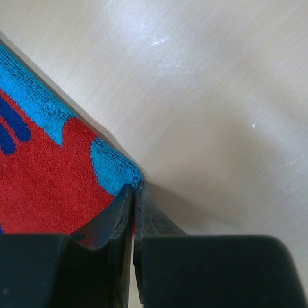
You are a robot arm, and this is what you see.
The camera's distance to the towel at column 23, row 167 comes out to 6.3 inches.
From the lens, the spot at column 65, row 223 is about 6.2 inches away.
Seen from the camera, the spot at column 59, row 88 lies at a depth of 5.9 inches.
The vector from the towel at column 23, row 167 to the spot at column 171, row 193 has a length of 3.8 inches.
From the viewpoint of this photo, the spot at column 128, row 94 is 5.5 inches away.
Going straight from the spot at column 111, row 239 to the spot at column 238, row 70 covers 3.9 inches.
